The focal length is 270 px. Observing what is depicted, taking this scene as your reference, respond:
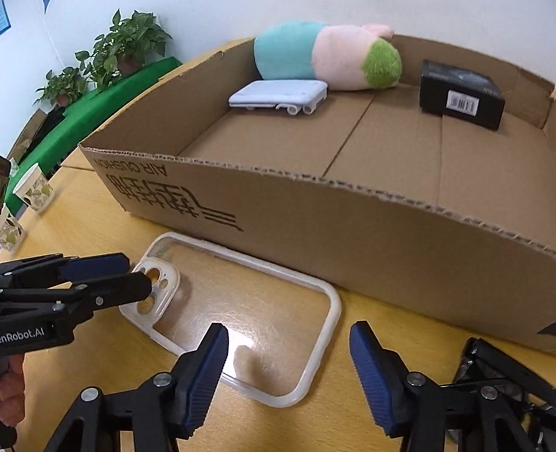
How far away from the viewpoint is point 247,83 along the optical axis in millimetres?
316

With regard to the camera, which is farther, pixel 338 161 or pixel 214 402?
pixel 338 161

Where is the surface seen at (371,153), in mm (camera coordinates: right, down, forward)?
(76, -62, 207)

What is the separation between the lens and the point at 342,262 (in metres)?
0.131

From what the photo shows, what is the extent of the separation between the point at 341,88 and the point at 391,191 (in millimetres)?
178

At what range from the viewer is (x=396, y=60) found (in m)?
0.231

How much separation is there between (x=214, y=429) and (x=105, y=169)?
20.0 cm

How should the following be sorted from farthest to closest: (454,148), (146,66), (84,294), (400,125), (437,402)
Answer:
(146,66) > (400,125) > (454,148) > (84,294) > (437,402)

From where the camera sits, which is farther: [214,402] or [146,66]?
[146,66]

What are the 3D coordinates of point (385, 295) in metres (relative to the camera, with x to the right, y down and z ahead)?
(0.057, 0.036, 0.130)

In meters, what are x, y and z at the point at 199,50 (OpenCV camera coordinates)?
(-0.334, -0.759, 0.918)

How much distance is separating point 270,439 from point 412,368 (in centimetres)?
8.0

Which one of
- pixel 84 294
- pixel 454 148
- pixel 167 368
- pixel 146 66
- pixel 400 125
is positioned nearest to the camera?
pixel 84 294

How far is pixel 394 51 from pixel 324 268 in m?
0.261

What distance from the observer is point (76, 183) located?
335 millimetres

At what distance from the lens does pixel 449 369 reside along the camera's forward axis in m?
0.101

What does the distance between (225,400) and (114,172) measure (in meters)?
0.178

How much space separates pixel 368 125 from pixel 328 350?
8.18 inches

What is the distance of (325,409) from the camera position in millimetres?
104

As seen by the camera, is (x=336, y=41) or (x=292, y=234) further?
(x=336, y=41)

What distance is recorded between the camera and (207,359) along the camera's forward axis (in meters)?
0.083

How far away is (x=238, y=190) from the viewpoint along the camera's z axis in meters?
0.124

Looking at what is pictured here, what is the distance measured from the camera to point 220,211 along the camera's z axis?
0.150m
